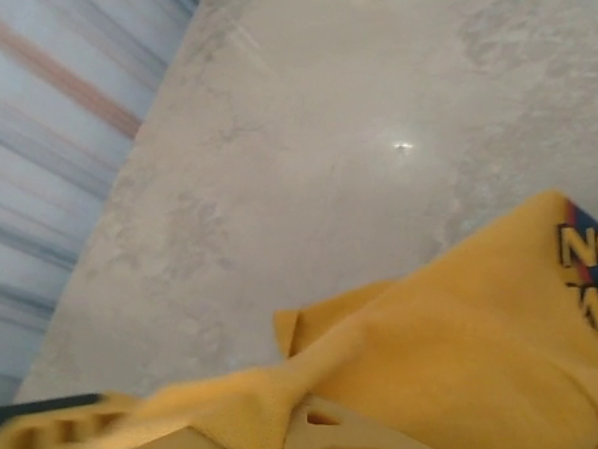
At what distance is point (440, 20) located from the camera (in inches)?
19.39

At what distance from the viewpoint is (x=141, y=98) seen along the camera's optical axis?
805 millimetres

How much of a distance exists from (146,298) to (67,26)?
0.410m

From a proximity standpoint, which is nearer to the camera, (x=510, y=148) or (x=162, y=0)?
(x=510, y=148)

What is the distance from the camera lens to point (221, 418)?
0.076 metres

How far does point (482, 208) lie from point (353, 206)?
112mm

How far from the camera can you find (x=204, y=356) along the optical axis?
1.587 ft

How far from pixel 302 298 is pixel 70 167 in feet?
1.507

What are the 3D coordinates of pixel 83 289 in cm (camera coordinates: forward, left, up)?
(64.9, 27.5, -8.2)

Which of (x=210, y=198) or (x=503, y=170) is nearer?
(x=503, y=170)

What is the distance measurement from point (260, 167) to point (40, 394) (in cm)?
38.7

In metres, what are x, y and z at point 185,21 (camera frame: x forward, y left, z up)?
(0.846, 0.187, 0.332)

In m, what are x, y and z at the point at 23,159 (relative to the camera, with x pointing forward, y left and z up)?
(0.681, 0.370, 0.087)

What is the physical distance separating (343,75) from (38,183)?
446 mm

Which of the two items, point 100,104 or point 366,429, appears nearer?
point 366,429

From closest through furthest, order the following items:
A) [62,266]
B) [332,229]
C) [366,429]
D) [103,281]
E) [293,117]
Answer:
[366,429] → [332,229] → [293,117] → [103,281] → [62,266]

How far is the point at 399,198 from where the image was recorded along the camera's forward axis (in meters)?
0.435

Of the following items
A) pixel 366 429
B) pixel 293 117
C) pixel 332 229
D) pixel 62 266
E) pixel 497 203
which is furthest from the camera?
pixel 62 266

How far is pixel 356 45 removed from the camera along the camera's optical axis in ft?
1.791

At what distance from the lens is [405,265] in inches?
15.97

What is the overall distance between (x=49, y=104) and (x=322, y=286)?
496 millimetres

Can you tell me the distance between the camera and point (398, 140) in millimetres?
461

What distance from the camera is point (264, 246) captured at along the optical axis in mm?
500
